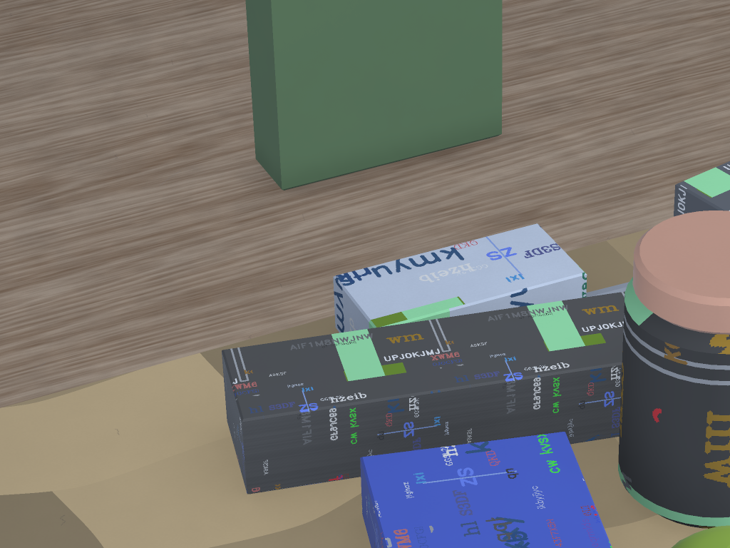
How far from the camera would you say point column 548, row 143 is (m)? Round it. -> 2.4 m or so.
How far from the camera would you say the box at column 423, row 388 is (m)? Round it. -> 0.9 m or so.
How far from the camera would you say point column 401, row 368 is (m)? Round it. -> 0.9 m or so.
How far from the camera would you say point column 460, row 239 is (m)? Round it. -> 2.3 m or so.
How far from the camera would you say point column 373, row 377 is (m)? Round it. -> 0.9 m or so.
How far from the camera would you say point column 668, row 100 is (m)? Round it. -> 2.5 m or so.
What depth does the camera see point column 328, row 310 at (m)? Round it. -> It's about 2.2 m away.
